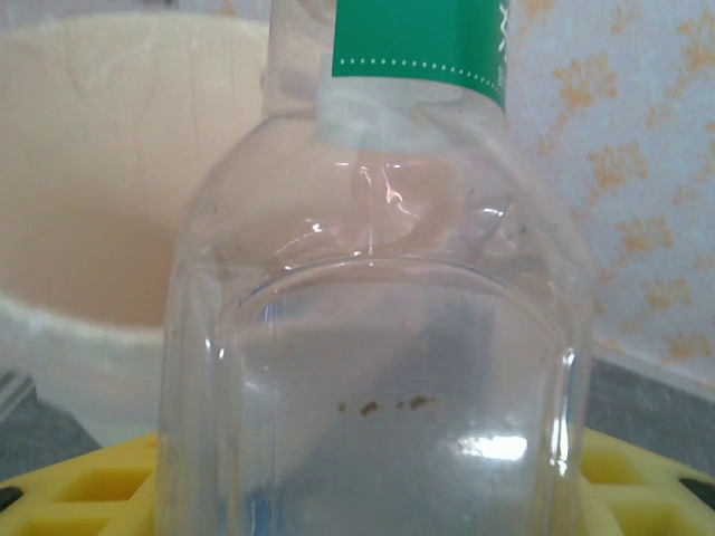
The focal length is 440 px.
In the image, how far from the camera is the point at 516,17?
15.07 inches

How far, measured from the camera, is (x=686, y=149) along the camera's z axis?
410 mm

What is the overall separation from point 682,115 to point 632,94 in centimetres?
4.8

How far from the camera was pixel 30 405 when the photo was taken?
393 millimetres

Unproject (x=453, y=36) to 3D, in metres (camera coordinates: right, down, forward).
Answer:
(0.021, -0.048, 0.091)

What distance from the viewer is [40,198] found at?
0.914 feet

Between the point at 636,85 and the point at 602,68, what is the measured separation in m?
0.03

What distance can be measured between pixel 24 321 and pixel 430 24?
0.14 metres

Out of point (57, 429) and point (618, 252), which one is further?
point (618, 252)

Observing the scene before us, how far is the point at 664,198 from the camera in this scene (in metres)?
0.45

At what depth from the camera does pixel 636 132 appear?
1.357 ft

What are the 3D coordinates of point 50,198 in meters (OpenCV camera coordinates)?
(-0.199, -0.047, 0.287)

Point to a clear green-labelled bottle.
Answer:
[369,369]

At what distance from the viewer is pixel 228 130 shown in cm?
35.7

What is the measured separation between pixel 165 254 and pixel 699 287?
0.58 m

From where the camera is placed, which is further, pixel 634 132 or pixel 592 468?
pixel 634 132

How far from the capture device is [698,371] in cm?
57.6

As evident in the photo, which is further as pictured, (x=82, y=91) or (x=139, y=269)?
(x=139, y=269)
